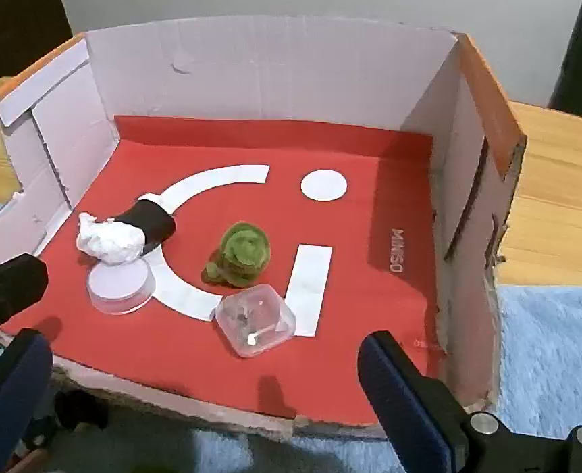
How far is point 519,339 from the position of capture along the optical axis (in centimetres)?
21.0

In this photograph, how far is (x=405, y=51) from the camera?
0.248m

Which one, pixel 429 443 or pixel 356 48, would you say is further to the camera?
pixel 356 48

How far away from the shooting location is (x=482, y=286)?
180mm

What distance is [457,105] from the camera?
25.8 cm

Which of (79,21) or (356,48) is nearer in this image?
(356,48)

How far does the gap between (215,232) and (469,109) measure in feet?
0.583

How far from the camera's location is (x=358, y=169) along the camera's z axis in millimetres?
303

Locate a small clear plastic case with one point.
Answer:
(254, 319)

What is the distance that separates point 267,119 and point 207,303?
15.0 cm

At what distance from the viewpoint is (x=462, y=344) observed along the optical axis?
187mm

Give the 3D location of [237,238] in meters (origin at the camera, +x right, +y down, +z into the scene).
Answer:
(-0.028, 0.001, 0.220)

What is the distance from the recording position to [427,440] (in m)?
0.079

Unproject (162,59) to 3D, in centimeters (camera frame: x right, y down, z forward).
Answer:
(-9.2, -13.3, 28.3)

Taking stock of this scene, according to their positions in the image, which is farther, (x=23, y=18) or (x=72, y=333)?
(x=23, y=18)

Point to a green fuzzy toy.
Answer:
(243, 252)

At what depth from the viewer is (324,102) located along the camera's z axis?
0.288m

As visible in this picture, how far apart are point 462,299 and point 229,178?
7.28 inches

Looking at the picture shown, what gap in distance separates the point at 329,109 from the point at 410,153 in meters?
0.068
